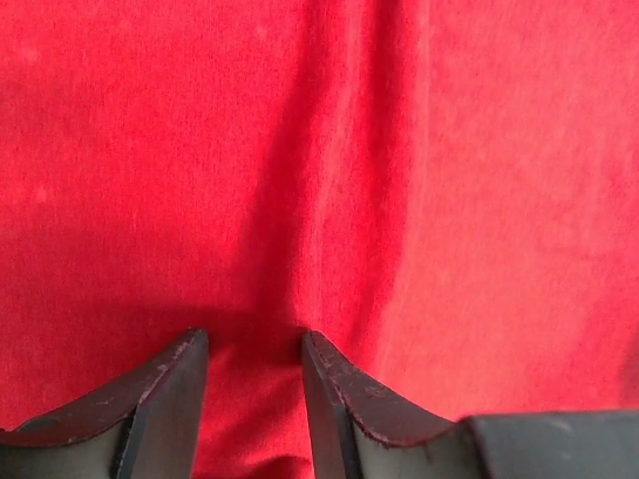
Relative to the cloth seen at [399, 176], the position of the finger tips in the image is lower.
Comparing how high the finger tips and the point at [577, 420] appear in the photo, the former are higher.
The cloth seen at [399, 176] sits 7.3 cm from the gripper's fingertips.
